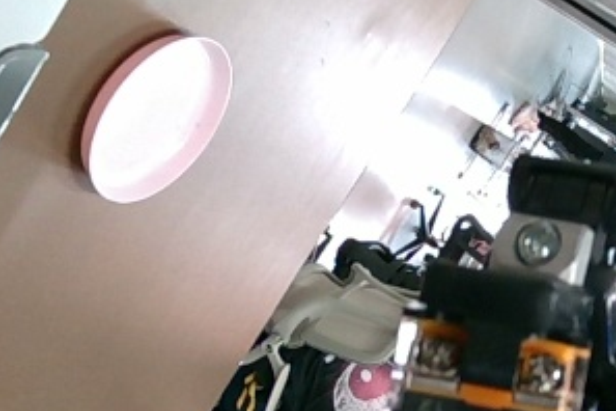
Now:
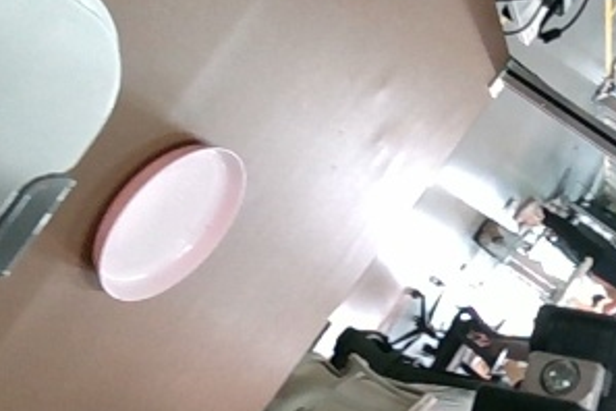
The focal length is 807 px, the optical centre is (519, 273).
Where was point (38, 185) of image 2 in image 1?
[10, 56]
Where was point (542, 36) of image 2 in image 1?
out of view
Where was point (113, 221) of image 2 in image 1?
[98, 117]
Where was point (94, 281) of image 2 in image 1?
[85, 182]
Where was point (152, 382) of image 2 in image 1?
[155, 289]
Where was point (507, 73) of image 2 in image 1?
out of view
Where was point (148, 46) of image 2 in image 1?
out of view
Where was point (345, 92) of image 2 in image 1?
out of view
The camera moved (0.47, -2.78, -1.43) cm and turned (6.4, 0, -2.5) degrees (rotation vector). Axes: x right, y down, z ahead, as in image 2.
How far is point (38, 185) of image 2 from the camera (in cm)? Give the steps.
Same point in image 1: (10, 56)
Lens distortion: too large to triangulate
Estimated depth ≈ 41.9 cm
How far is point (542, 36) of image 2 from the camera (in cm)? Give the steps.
Same point in image 1: out of view, so can't triangulate
Estimated depth ≈ 156.3 cm
